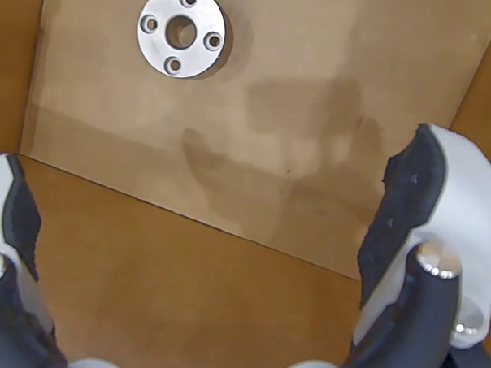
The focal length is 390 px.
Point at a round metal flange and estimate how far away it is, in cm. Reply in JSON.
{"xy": [182, 28], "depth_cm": 25.9}
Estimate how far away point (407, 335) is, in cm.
6.2
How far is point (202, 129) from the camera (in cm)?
27.4
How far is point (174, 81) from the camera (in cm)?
27.2
